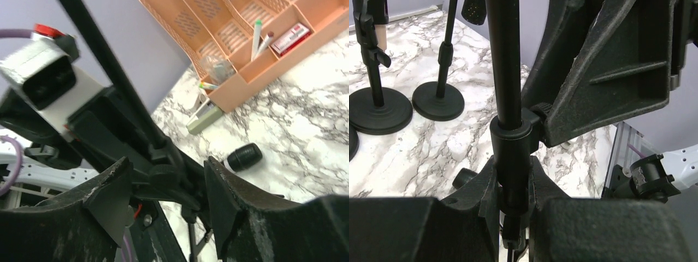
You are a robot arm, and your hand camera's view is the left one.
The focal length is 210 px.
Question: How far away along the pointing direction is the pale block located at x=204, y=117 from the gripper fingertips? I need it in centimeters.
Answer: I'd say 30.6 cm.

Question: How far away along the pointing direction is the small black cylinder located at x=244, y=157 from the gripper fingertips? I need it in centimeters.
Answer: I'd say 15.2 cm.

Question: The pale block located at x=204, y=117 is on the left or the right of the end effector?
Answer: Pretty sure it's right.

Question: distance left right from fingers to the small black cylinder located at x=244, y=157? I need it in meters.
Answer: From here, 0.141 m right.

